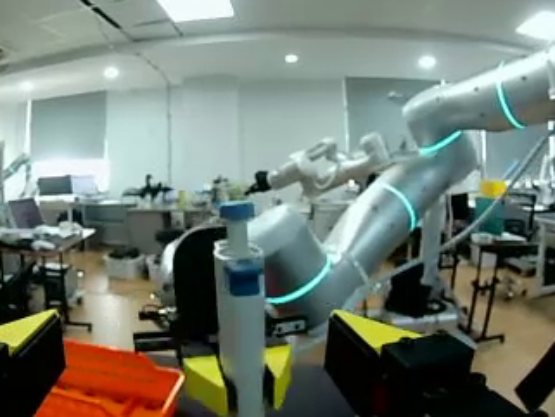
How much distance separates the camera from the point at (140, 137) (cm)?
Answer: It's 507.2 cm away.
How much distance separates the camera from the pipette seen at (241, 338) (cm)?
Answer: It's 17.7 cm away.
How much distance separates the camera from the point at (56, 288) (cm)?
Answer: It's 248.7 cm away.
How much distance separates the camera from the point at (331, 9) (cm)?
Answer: It's 309.9 cm away.
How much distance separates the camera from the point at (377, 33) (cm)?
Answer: It's 352.8 cm away.
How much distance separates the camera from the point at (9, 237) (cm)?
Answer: It's 165.2 cm away.
